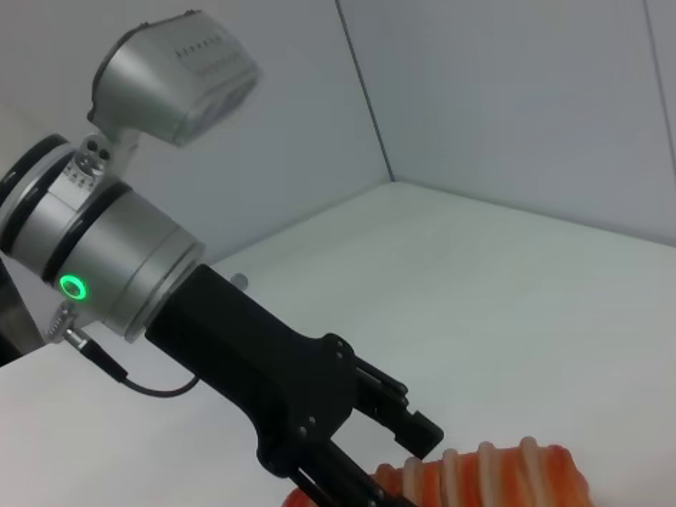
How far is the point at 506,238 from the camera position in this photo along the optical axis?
2.363 feet

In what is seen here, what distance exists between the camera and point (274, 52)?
874 millimetres

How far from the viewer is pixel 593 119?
0.63m

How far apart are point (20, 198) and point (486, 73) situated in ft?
1.53

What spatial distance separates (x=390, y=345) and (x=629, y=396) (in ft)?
0.61

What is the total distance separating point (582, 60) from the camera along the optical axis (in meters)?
0.61

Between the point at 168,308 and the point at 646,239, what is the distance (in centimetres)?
40.9

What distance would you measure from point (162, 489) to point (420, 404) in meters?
0.17

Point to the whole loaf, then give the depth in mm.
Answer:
(503, 501), 376 mm

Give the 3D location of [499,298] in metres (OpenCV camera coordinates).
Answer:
(0.116, 0.033, 0.625)

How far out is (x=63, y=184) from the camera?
0.35 meters

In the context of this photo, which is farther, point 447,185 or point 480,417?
point 447,185

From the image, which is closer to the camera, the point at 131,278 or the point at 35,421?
the point at 131,278

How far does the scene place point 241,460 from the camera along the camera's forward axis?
543 mm

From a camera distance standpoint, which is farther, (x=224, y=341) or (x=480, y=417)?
(x=480, y=417)

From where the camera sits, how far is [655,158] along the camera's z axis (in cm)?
59.2

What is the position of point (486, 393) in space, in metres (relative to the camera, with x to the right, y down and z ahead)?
(0.089, 0.084, 0.521)

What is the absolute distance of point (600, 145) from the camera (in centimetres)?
63.4
